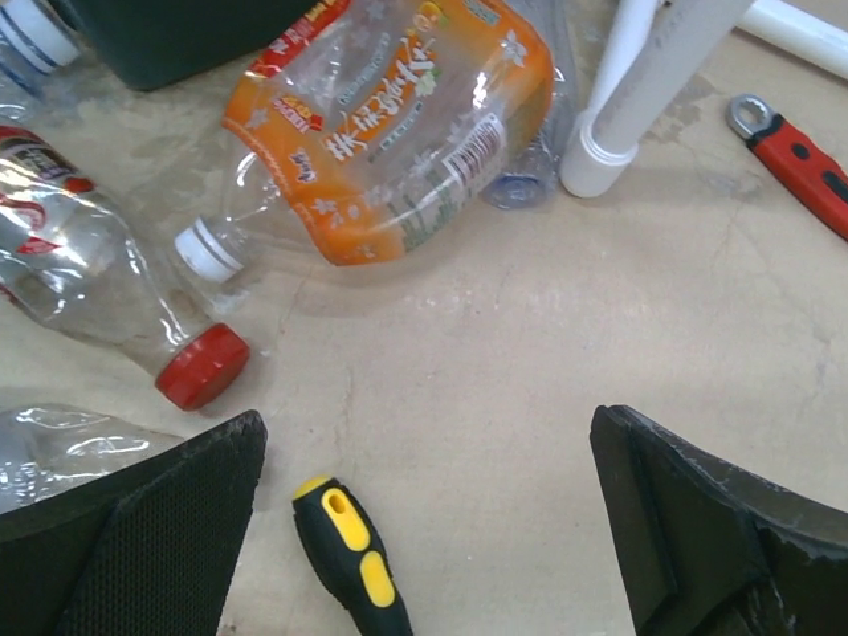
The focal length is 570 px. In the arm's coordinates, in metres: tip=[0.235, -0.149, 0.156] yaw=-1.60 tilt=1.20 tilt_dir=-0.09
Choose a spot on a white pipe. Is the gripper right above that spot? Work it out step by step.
White pipe: pixel (641, 92)
Going straight down, the gripper lands at: (397, 472)
Offset right in the image: about 0.097 m
Offset up in the image: about 0.163 m
Image right, in the arm's axes = (cos(yaw), sin(yaw)) = (cos(-1.60), sin(-1.60)) = (-0.029, -1.000)
Image up, in the arm's axes = (-sin(yaw), cos(yaw)) = (1.000, -0.029)
Move = offset right * image right + offset up * image up = 0.097 * (-0.029, -1.000) + 0.163 * (1.000, -0.029) = (0.160, -0.102) m
Goal = tip + move = (0.235, -0.149) + (0.160, -0.102) = (0.395, -0.251) m
Distance to move = sqrt(0.160^2 + (-0.102)^2) = 0.190 m
Lined up (within 0.02 m)? 0.190 >= 0.02, so no
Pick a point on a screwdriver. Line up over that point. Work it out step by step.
Screwdriver: pixel (347, 551)
Going straight down, the gripper lands at: (397, 472)
Offset right in the image: about -0.021 m
Offset up in the image: about -0.037 m
Image right, in the arm's axes = (cos(yaw), sin(yaw)) = (cos(-1.60), sin(-1.60)) = (-0.029, -1.000)
Image up, in the arm's axes = (-sin(yaw), cos(yaw)) = (1.000, -0.029)
Move = offset right * image right + offset up * image up = -0.021 * (-0.029, -1.000) + (-0.037) * (1.000, -0.029) = (-0.036, 0.022) m
Goal = tip + move = (0.235, -0.149) + (-0.036, 0.022) = (0.199, -0.127) m
Distance to move = sqrt((-0.036)^2 + 0.022^2) = 0.042 m
Already lined up (within 0.02 m)? 0.042 >= 0.02, so no
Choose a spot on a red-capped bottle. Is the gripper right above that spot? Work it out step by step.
Red-capped bottle: pixel (57, 253)
Going straight down, the gripper lands at: (397, 472)
Offset right in the image: about -0.151 m
Offset up in the image: about 0.080 m
Image right, in the arm's axes = (cos(yaw), sin(yaw)) = (cos(-1.60), sin(-1.60)) = (-0.029, -1.000)
Image up, in the arm's axes = (-sin(yaw), cos(yaw)) = (1.000, -0.029)
Move = offset right * image right + offset up * image up = -0.151 * (-0.029, -1.000) + 0.080 * (1.000, -0.029) = (0.084, 0.149) m
Goal = tip + move = (0.235, -0.149) + (0.084, 0.149) = (0.319, 0.000) m
Distance to move = sqrt(0.084^2 + 0.149^2) = 0.171 m
Lined up (within 0.02 m)? 0.171 >= 0.02, so no
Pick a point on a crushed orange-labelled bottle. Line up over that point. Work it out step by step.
Crushed orange-labelled bottle: pixel (402, 121)
Going straight down, the gripper lands at: (397, 472)
Offset right in the image: about -0.011 m
Offset up in the image: about 0.155 m
Image right, in the arm's axes = (cos(yaw), sin(yaw)) = (cos(-1.60), sin(-1.60)) = (-0.029, -1.000)
Image up, in the arm's axes = (-sin(yaw), cos(yaw)) = (1.000, -0.029)
Move = offset right * image right + offset up * image up = -0.011 * (-0.029, -1.000) + 0.155 * (1.000, -0.029) = (0.155, 0.007) m
Goal = tip + move = (0.235, -0.149) + (0.155, 0.007) = (0.390, -0.142) m
Distance to move = sqrt(0.155^2 + 0.007^2) = 0.155 m
Already lined up (within 0.02 m)? 0.155 >= 0.02, so no
